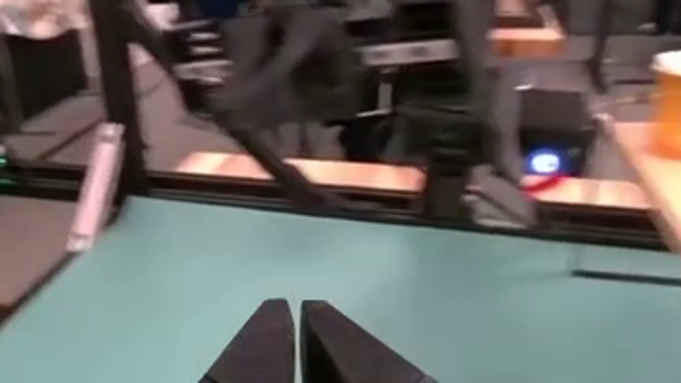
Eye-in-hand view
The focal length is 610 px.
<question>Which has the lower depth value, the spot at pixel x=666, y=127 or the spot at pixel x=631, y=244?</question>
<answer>When the spot at pixel x=666, y=127 and the spot at pixel x=631, y=244 are compared by distance to the camera, the closer is the spot at pixel x=666, y=127.</answer>
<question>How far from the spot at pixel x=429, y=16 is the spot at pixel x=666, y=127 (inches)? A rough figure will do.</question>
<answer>Measured in 3D, the distance from the spot at pixel x=666, y=127 to the spot at pixel x=429, y=16 is 9 in.</answer>
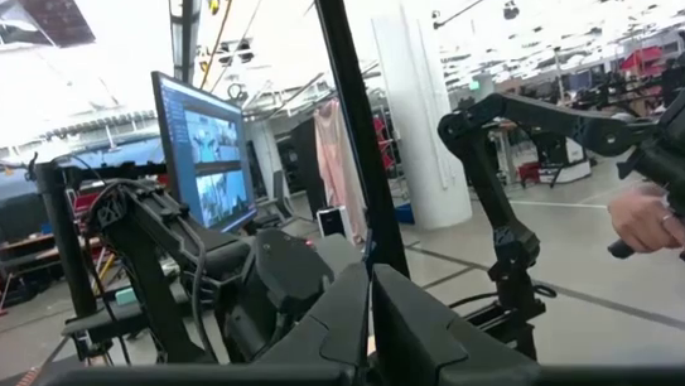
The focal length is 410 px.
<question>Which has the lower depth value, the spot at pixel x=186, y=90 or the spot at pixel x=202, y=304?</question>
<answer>When the spot at pixel x=186, y=90 and the spot at pixel x=202, y=304 are compared by distance to the camera, the closer is the spot at pixel x=202, y=304.</answer>
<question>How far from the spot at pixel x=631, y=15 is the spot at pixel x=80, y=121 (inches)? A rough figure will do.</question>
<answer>Measured in 3D, the distance from the spot at pixel x=80, y=121 to the spot at pixel x=631, y=15 is 236 in.</answer>
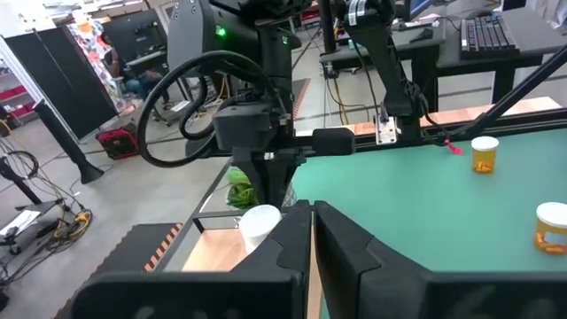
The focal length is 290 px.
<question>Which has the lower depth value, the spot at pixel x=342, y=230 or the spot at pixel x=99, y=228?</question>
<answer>When the spot at pixel x=342, y=230 and the spot at pixel x=99, y=228 are compared by distance to the camera, the closer is the spot at pixel x=342, y=230.</answer>
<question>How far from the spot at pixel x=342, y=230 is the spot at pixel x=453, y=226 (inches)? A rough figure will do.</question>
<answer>Measured in 3D, the distance from the spot at pixel x=453, y=226 to the spot at pixel x=342, y=230 is 20 in.</answer>
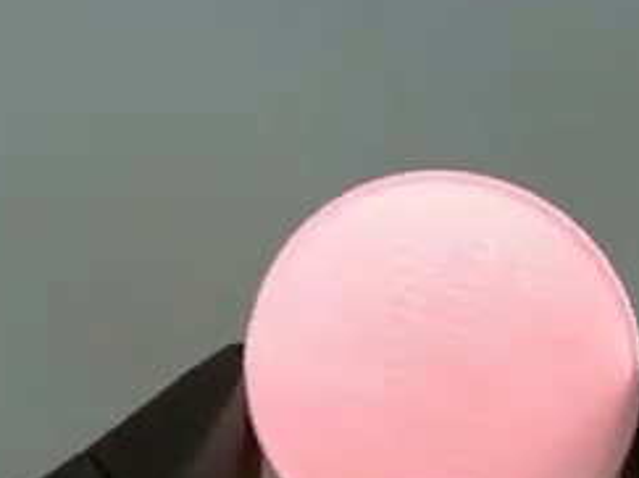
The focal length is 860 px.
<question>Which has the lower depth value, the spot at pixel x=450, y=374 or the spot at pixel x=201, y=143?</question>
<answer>When the spot at pixel x=450, y=374 and the spot at pixel x=201, y=143 are compared by distance to the camera, the closer is the spot at pixel x=450, y=374.</answer>
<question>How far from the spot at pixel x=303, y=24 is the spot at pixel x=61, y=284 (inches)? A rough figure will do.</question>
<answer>Measured in 3D, the distance from the spot at pixel x=61, y=284 to the spot at pixel x=303, y=24 is 3 in.</answer>
